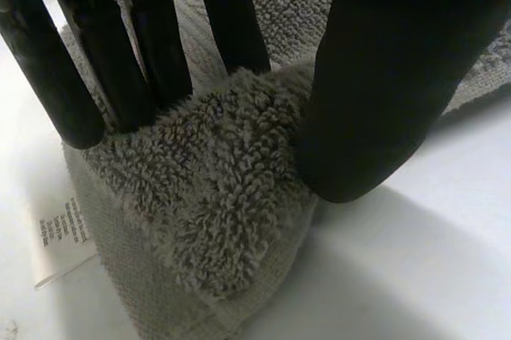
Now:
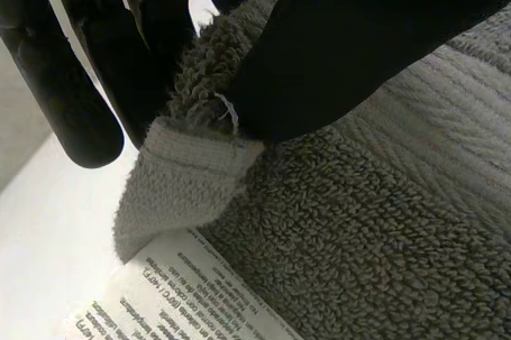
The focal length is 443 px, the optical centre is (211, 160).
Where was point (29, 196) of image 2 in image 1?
out of view
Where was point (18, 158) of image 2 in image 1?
out of view
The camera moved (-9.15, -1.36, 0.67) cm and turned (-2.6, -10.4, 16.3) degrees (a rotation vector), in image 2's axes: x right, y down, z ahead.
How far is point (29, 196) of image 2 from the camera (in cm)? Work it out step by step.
Same point in image 1: out of view, so can't triangulate
Depth: about 52.7 cm
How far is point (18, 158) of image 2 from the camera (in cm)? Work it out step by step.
Same point in image 1: out of view, so can't triangulate
Depth: about 60.4 cm
